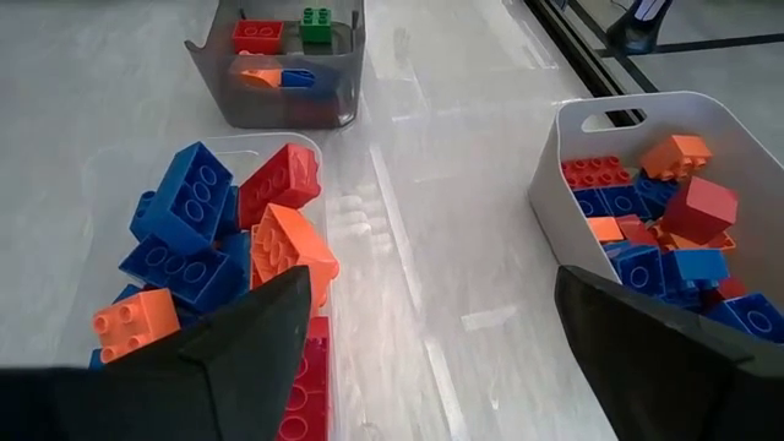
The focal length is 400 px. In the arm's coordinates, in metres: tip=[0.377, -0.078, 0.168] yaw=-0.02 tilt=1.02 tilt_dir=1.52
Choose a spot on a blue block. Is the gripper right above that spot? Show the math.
Blue block: at (180, 216)
Where the gripper would land: (394, 419)
Gap right in the picture ≈ -0.125 m
Gap up in the picture ≈ 0.084 m
Picture right, in the arm's axes = (cos(yaw), sin(yaw)) = (cos(-0.02), sin(-0.02)) = (1.000, -0.020)
Picture up, in the arm's axes = (-sin(yaw), cos(yaw)) = (0.020, 1.000)
Move = gap right × picture right + gap up × picture up = -0.125 × (1.000, -0.020) + 0.084 × (0.020, 1.000) = (-0.123, 0.087) m
Goal = tip + move = (0.377, -0.078) + (-0.123, 0.087) = (0.254, 0.009) m
Length of the move = √((-0.123)² + 0.087²) = 0.151 m
Lined up (within 0.02 m)? 0.151 ≥ 0.02, so no
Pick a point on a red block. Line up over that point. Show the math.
Red block: at (701, 213)
Where the gripper would land: (394, 419)
Gap right in the picture ≈ 0.202 m
Gap up in the picture ≈ 0.115 m
Picture right, in the arm's axes = (cos(yaw), sin(yaw)) = (cos(-0.02), sin(-0.02)) = (1.000, -0.020)
Picture up, in the arm's axes = (-sin(yaw), cos(yaw)) = (0.020, 1.000)
Move = gap right × picture right + gap up × picture up = 0.202 × (1.000, -0.020) + 0.115 × (0.020, 1.000) = (0.204, 0.111) m
Goal = tip + move = (0.377, -0.078) + (0.204, 0.111) = (0.581, 0.033) m
Length of the move = √(0.204² + 0.111²) = 0.232 m
Lined up before the move (within 0.02 m)? 0.232 ≥ 0.02, so no
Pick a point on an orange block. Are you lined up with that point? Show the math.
Orange block: at (137, 320)
Where the gripper would land: (394, 419)
Gap right in the picture ≈ -0.135 m
Gap up in the picture ≈ 0.029 m
Picture right, in the arm's axes = (cos(yaw), sin(yaw)) = (cos(-0.02), sin(-0.02)) = (1.000, -0.020)
Picture up, in the arm's axes = (-sin(yaw), cos(yaw)) = (0.020, 1.000)
Move = gap right × picture right + gap up × picture up = -0.135 × (1.000, -0.020) + 0.029 × (0.020, 1.000) = (-0.134, 0.032) m
Goal = tip + move = (0.377, -0.078) + (-0.134, 0.032) = (0.243, -0.046) m
Length of the move = √((-0.134)² + 0.032²) = 0.138 m
Lined up (within 0.02 m)? 0.138 ≥ 0.02, so no
